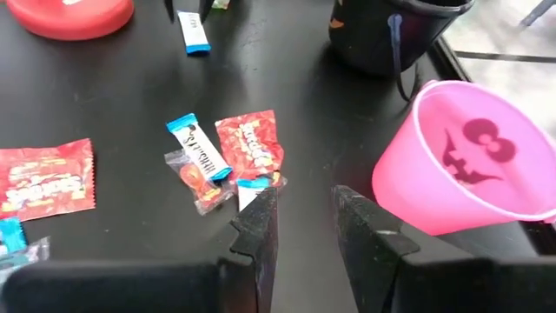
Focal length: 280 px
To spot the black bucket seen at column 375, row 25 near the beginning of an edge-to-edge sweep of the photo, should the sweep begin at the left or right edge?
Options: right | left
right
Of the two upright gridlines in a rule-of-thirds overlay, which one, right or left, is closer to the pink bucket seen at column 464, row 174?
Options: left | right
right
If this photo were cut into a left photo and a right photo, which one, right or left, would the red candy seen at column 47, row 185 mostly be missing from?
Options: right | left
right
Measuring the red candy seen at column 47, row 185's sideways offset from the gripper along the camera's right-to-left axis, is it negative or positive?
Options: negative | positive
positive
